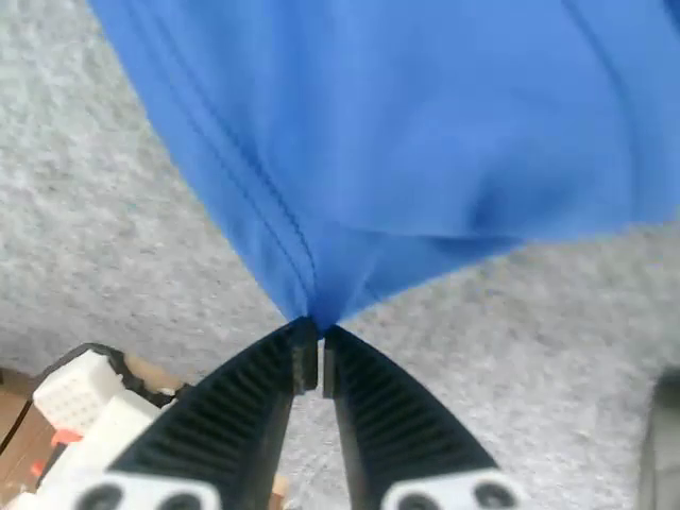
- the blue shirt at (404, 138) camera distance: 13 cm
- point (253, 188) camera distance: 14 cm
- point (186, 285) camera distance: 20 cm
